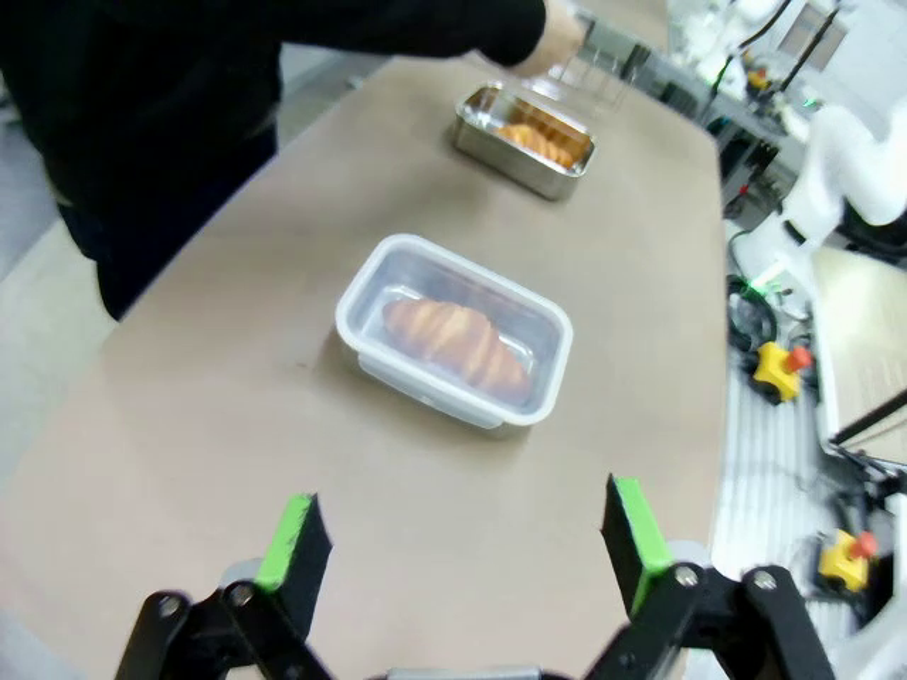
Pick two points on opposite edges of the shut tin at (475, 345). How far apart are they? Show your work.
True size ≈ 19.7 cm
Edge pixels: (350, 285), (559, 386)
Size in pixels = √((559 − 350)² + (386 − 285)²) = 232 px
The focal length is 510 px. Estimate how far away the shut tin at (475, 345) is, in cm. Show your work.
Distance = focal length × true size ÷ size in pixels = 510 × 19.7 ÷ 232 = 43.3 cm
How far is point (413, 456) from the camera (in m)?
0.420
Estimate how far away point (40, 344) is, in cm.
114.9
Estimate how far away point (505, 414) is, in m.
0.403
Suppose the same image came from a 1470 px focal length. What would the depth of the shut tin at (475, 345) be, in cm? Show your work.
Distance = focal length × true size ÷ size in pixels = 1470 × 19.7 ÷ 232 = 124.8 cm
